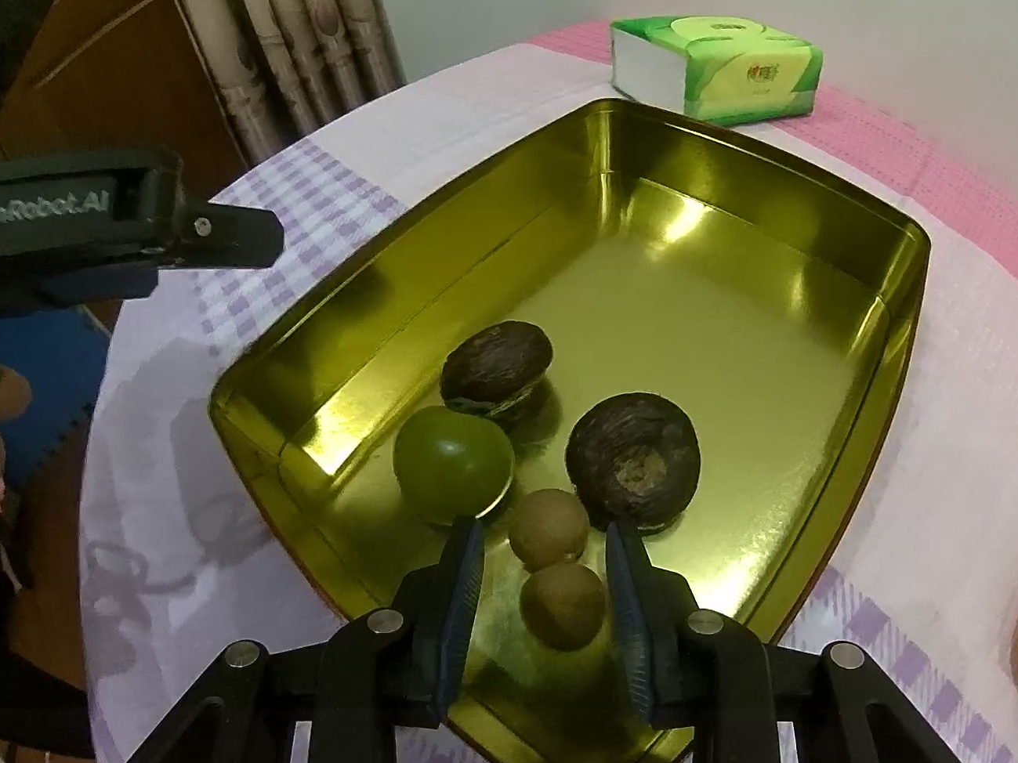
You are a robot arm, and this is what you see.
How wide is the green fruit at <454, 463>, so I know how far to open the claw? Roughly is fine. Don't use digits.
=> Four centimetres.
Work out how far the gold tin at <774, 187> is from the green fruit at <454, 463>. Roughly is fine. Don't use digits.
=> Eighteen centimetres.
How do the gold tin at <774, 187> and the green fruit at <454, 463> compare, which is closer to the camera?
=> The green fruit.
